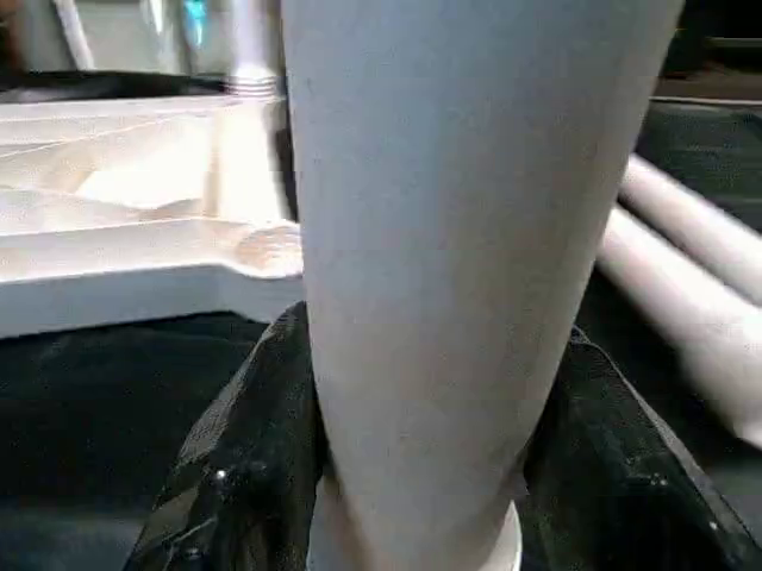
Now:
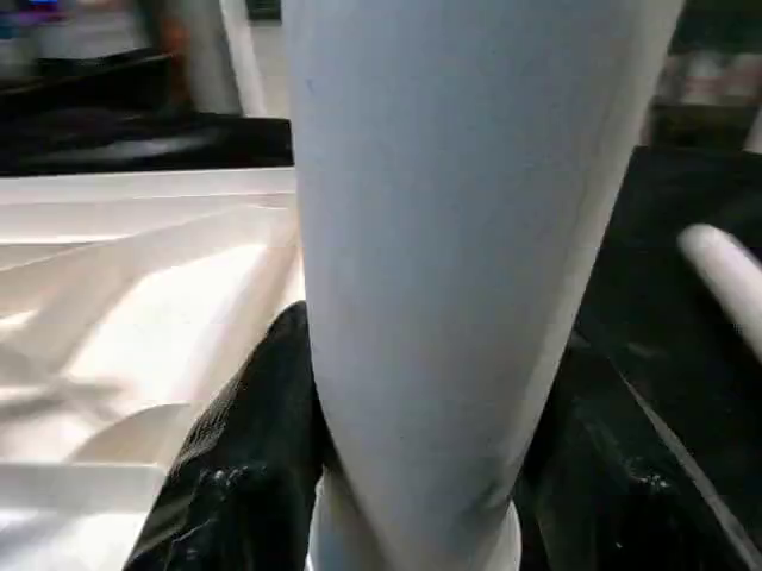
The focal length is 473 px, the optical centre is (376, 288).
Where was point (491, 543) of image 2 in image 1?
on the gripper
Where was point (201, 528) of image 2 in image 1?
on the gripper
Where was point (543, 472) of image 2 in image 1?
on the gripper
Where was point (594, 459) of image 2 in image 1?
on the gripper
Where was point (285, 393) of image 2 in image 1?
on the gripper
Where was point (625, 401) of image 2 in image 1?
on the gripper
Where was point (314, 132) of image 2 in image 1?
on the gripper
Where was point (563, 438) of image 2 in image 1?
on the gripper
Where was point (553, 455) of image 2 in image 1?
on the gripper
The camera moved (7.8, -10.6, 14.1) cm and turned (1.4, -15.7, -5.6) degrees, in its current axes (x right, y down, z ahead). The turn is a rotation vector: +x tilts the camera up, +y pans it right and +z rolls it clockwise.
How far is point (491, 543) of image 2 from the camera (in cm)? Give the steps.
Match in image 1: it moves with the camera, so can't triangulate
Estimated depth ~ 8.8 cm
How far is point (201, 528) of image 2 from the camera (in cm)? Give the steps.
Match in image 1: it moves with the camera, so can't triangulate
Estimated depth ~ 4.9 cm
